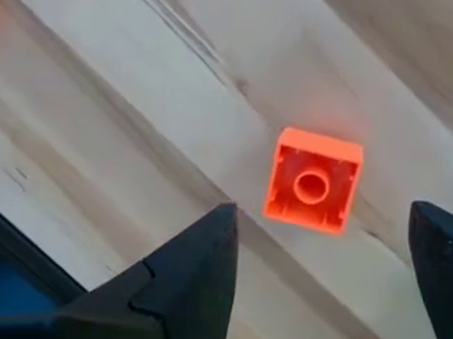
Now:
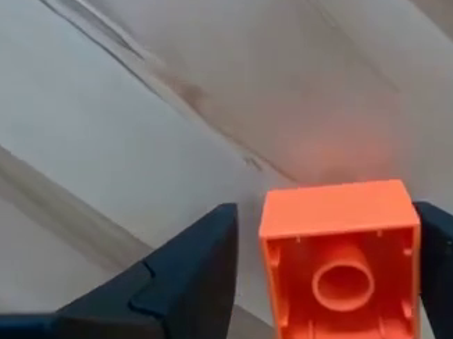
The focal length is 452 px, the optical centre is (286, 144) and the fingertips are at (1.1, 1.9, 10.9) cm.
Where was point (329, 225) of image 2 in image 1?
[314, 149]
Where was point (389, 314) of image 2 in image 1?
[333, 211]
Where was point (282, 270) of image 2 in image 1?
[282, 166]
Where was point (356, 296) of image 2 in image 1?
[316, 196]
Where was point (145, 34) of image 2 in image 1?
[221, 49]
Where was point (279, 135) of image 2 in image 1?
[288, 109]
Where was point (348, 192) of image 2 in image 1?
[327, 140]
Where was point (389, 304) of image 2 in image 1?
[333, 208]
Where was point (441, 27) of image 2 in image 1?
[384, 61]
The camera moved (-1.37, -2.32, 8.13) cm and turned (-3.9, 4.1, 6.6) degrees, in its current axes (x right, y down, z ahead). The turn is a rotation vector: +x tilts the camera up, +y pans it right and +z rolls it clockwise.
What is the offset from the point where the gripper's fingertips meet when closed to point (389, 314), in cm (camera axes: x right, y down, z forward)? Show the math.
In image 1: (333, 211)
Lens distortion: small
Without the rotation = (333, 211) rotated by (3.9, -4.1, -6.6) degrees = (306, 176)
Shift in y = 176 - 314 = -138 px
Pixels from centre = 176 - 144 = 32 px
Depth = (focal length * move down - pixels from centre * move ahead) / shift = (452 * (-2.32) - 32 * 8.13) / (-138) = (-1048.64 - 260.16) / (-138) = -1308.8 / (-138) = 9.5 cm
Right of the camera = (x - centre x) * depth / focal length = (389 - 286) * 9.5 / 452 = 2.2 cm
Down from the camera = (y - centre y) * depth / focal length = (314 - 144) * 9.5 / 452 = 3.6 cm
Offset = (right, down, depth) - fingertips = (2.2, 3.6, 9.5) - (1.1, 1.9, 10.9) = (1.1, 1.7, -1.4) cm
Between the fingers? maybe
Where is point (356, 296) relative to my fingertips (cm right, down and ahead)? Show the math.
In image 1: (316, 196)
Lens distortion: small
Without the rotation = (316, 196) rotated by (3.9, -4.1, -6.6) degrees = (288, 163)
Shift in y = 163 - 296 = -133 px
Pixels from centre = 163 - 144 = 19 px
Depth = (focal length * move down - pixels from centre * move ahead) / shift = (452 * (-2.32) - 19 * 8.13) / (-133) = (-1048.64 - 154.47) / (-133) = -1203.11 / (-133) = 9.0 cm
Right of the camera = (x - centre x) * depth / focal length = (356 - 286) * 9.0 / 452 = 1.4 cm
Down from the camera = (y - centre y) * depth / focal length = (296 - 144) * 9.0 / 452 = 3.0 cm
Offset = (right, down, depth) - fingertips = (1.4, 3.0, 9.0) - (1.1, 1.9, 10.9) = (0.3, 1.1, -1.9) cm
Between the fingers? yes
